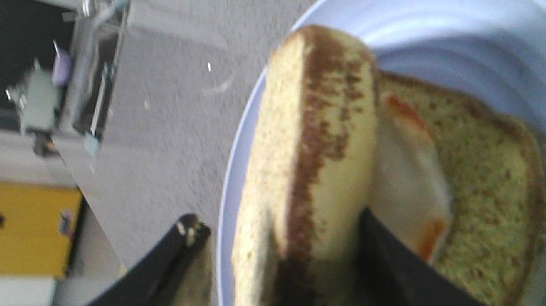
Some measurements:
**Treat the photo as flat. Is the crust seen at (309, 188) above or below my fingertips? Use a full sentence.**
In the photo, the crust seen at (309, 188) is above the fingertips.

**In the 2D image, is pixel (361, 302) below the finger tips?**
Yes.

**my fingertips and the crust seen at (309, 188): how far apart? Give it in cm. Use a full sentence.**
The distance separating the crust seen at (309, 188) from the fingertips is 2.5 centimetres.

